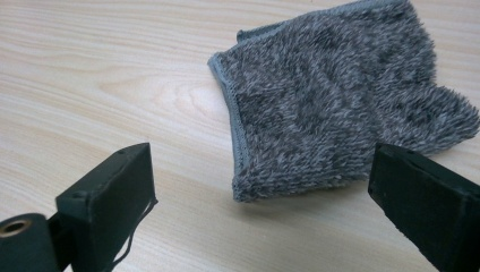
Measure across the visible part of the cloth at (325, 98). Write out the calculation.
Real span ≈ 14.2 cm
Endpoints: (230, 122), (435, 71)
Apparent span = sqrt((435 - 230)^2 + (122 - 71)^2) = 211 px
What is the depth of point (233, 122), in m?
0.179
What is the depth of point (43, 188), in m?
0.185
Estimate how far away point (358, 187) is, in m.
0.156
